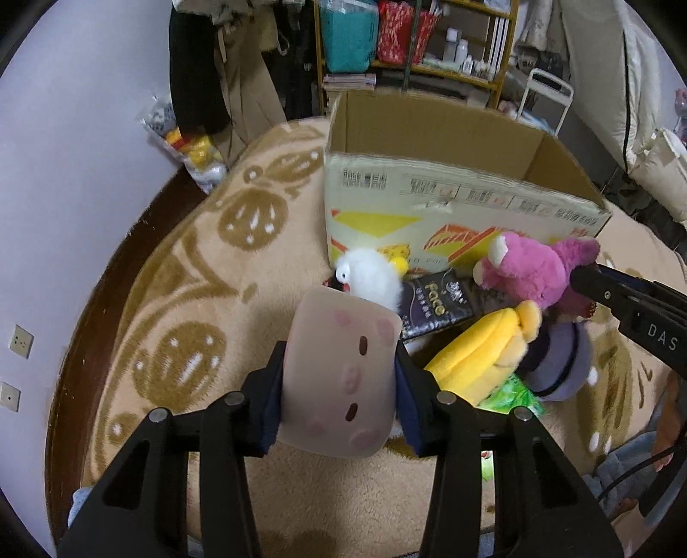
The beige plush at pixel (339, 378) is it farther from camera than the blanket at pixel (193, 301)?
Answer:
nope
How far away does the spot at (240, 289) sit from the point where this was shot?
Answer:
approximately 24.1cm
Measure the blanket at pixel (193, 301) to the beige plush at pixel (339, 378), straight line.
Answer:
approximately 20.3cm
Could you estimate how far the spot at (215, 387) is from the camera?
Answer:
approximately 18.6cm
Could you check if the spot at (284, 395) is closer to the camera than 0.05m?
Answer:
nope
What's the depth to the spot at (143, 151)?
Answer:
approximately 70.7cm
